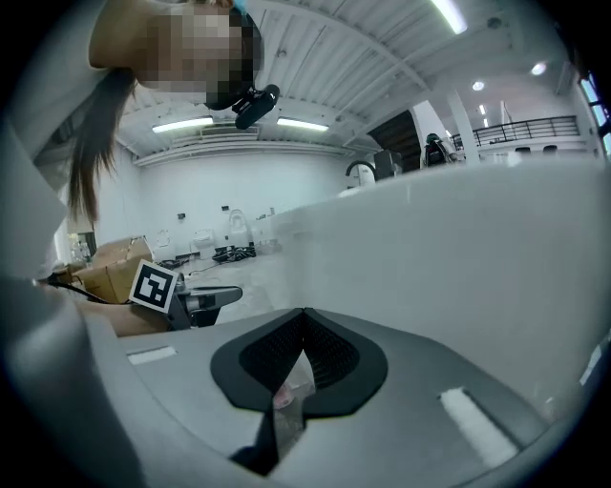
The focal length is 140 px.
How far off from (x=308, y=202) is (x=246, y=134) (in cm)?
234.2

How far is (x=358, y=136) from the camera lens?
3.323 meters

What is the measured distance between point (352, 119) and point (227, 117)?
268.1 cm

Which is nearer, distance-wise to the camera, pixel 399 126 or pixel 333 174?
pixel 399 126

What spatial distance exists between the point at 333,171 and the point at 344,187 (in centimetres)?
62.1

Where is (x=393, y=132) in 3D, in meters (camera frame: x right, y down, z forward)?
(2.217, -2.735, 2.818)

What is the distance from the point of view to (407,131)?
8.501 ft

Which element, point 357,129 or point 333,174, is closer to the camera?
point 357,129

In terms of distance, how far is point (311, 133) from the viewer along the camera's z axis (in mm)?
3406

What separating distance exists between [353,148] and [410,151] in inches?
64.15

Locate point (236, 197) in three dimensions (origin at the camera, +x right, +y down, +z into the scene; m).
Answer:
(-1.720, -1.055, 3.321)

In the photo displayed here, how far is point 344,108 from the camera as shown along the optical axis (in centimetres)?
215.9

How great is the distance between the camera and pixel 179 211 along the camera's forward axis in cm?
280.9

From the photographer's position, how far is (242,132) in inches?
101.60

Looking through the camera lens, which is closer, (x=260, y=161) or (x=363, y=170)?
(x=260, y=161)

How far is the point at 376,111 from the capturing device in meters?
2.421

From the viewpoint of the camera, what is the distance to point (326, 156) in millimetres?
4181
